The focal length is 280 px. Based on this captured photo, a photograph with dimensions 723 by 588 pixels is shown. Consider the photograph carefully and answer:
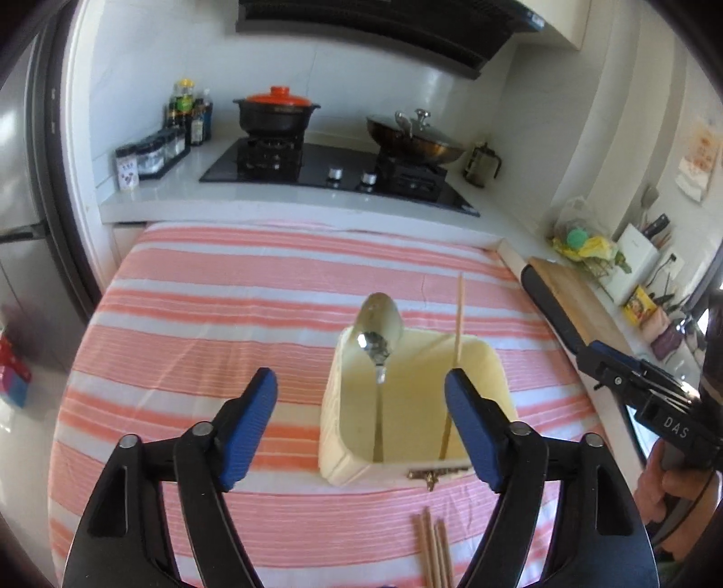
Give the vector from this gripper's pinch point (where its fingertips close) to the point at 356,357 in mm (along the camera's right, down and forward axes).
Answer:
(-2, 16, 111)

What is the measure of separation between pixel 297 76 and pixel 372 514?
3.851 feet

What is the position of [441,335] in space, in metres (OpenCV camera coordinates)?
(0.080, 0.035, 0.262)

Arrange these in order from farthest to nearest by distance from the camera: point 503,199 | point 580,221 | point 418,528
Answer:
1. point 503,199
2. point 580,221
3. point 418,528

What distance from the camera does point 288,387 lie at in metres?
0.313

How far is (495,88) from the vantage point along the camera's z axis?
0.830 metres

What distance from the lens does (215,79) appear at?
67.2cm

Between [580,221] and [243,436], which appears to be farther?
[580,221]

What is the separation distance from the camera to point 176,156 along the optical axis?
61.2 cm

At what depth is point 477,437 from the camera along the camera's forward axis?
8.2cm

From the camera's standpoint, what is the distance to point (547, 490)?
258mm

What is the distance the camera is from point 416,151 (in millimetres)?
674

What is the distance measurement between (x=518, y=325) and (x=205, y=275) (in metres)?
0.589

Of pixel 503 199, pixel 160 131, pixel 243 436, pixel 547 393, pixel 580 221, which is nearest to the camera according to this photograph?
pixel 243 436

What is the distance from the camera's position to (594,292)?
62.0cm

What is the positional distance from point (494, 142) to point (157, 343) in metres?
1.283

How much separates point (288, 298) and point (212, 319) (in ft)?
0.392

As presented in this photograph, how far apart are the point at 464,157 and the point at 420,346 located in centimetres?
110.9

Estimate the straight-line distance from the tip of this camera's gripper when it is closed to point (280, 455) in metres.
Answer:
0.196

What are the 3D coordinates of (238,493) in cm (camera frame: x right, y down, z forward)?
(-12.0, 19.4, 21.0)

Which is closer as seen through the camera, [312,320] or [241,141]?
[312,320]

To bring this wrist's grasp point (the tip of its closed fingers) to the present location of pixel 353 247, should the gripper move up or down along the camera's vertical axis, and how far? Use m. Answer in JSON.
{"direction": "up", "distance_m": 0.138}

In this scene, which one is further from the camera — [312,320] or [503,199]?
[503,199]

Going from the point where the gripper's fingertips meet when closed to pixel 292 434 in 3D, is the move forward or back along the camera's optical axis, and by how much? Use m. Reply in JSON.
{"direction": "forward", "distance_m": 0.143}

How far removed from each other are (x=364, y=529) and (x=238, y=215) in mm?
565

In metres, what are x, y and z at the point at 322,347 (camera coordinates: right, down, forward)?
(-0.048, 0.064, 0.368)

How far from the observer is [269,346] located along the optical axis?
34.7 centimetres
